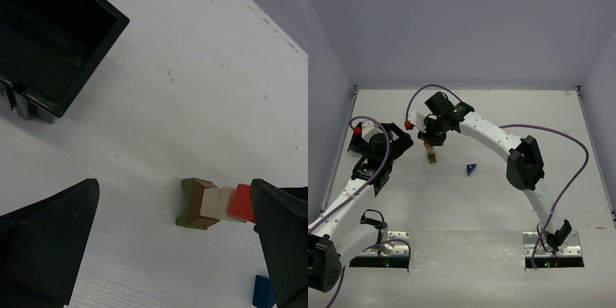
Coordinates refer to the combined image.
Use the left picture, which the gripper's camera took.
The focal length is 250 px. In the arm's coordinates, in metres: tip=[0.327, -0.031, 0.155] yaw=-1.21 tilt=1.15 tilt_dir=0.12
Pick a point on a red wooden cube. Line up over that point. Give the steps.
Red wooden cube: pixel (241, 203)
Spot straight below the gripper: (110, 206)
Gap right in the image ~ 0.086 m
Gap up in the image ~ -0.001 m
Image right, in the arm's axes = (cos(yaw), sin(yaw)) = (cos(-1.21), sin(-1.21)) = (0.353, -0.936)
Image up, in the arm's axes = (-sin(yaw), cos(yaw)) = (0.936, 0.353)
Move = gap right * image right + gap up * image up = 0.086 * (0.353, -0.936) + (-0.001) * (0.936, 0.353) = (0.029, -0.081) m
Goal = tip + move = (0.327, -0.031) + (0.029, -0.081) = (0.356, -0.112) m
Length of the move = sqrt(0.029**2 + (-0.081)**2) = 0.086 m
Lined up before moving (within 0.02 m)? 0.086 >= 0.02, so no
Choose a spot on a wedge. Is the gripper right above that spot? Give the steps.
Wedge: pixel (264, 292)
Spot straight below the gripper: (110, 206)
Gap right in the image ~ 0.219 m
Gap up in the image ~ -0.115 m
Image right, in the arm's axes = (cos(yaw), sin(yaw)) = (cos(-1.21), sin(-1.21)) = (0.353, -0.936)
Image up, in the arm's axes = (-sin(yaw), cos(yaw)) = (0.936, 0.353)
Move = gap right * image right + gap up * image up = 0.219 * (0.353, -0.936) + (-0.115) * (0.936, 0.353) = (-0.030, -0.246) m
Goal = tip + move = (0.327, -0.031) + (-0.030, -0.246) = (0.297, -0.277) m
Length of the move = sqrt((-0.030)**2 + (-0.246)**2) = 0.248 m
Lined up (within 0.02 m)? 0.248 >= 0.02, so no
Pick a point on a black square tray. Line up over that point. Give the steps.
Black square tray: pixel (71, 88)
Spot straight below the gripper: (110, 206)
Gap right in the image ~ -0.057 m
Gap up in the image ~ 0.091 m
Image right, in the arm's axes = (cos(yaw), sin(yaw)) = (cos(-1.21), sin(-1.21)) = (0.353, -0.936)
Image up, in the arm's axes = (-sin(yaw), cos(yaw)) = (0.936, 0.353)
Move = gap right * image right + gap up * image up = -0.057 * (0.353, -0.936) + 0.091 * (0.936, 0.353) = (0.065, 0.085) m
Goal = tip + move = (0.327, -0.031) + (0.065, 0.085) = (0.392, 0.054) m
Length of the move = sqrt(0.065**2 + 0.085**2) = 0.107 m
Lined up before moving (within 0.02 m)? 0.107 >= 0.02, so no
